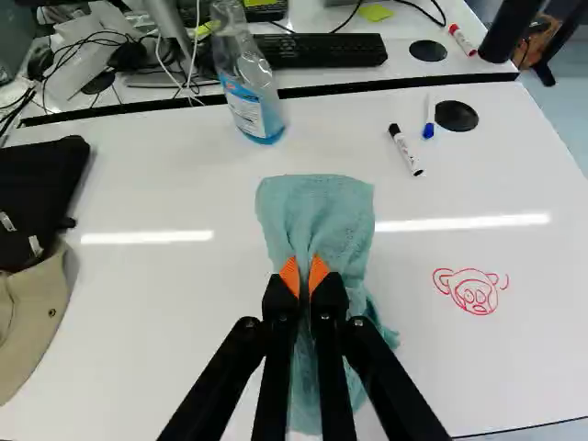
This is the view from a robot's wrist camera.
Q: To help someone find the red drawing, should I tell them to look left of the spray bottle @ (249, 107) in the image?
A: No
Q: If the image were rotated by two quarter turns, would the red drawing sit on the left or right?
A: Left
